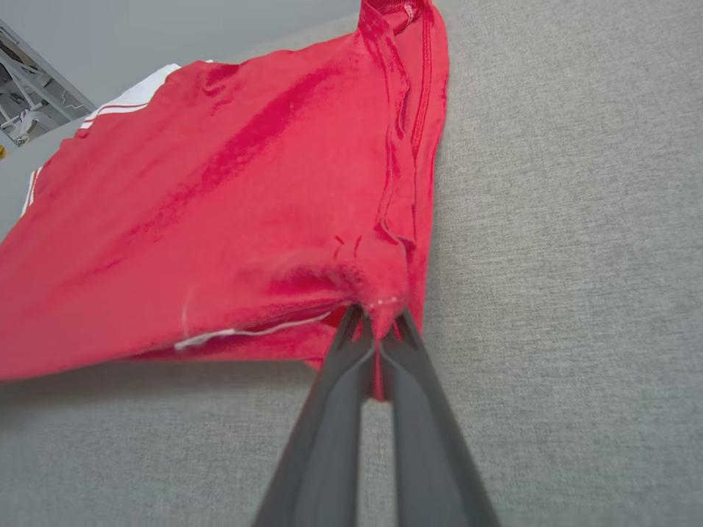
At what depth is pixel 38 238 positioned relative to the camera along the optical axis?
0.297 meters

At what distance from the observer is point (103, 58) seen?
635 mm

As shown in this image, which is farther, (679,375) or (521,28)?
(521,28)

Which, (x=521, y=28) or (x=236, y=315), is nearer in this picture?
(x=236, y=315)

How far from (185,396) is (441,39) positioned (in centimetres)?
26.5

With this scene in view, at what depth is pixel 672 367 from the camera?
12.3 cm

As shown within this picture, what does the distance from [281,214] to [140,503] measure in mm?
160

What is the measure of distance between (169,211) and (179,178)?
0.027 metres

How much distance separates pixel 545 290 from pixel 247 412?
14.7 centimetres

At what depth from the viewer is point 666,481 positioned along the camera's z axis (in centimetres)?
11.2

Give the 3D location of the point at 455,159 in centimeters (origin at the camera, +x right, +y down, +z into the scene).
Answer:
(5.6, -5.6, 19.2)

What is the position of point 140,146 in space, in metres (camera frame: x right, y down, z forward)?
(-0.176, -0.097, 0.302)

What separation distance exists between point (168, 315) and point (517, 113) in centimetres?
21.6

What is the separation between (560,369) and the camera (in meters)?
0.135

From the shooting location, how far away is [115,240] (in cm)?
25.4

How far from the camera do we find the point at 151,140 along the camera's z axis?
300mm

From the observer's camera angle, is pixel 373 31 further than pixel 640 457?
Yes

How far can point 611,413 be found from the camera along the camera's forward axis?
124 millimetres

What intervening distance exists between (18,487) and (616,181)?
1.193 ft

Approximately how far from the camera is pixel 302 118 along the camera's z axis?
0.239 m

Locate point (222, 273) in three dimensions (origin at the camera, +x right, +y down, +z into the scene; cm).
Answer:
(-6.8, 0.5, 19.3)

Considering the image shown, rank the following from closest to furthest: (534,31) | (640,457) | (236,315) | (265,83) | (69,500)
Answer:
(640,457) → (236,315) → (69,500) → (534,31) → (265,83)

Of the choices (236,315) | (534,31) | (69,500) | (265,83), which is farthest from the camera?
(265,83)
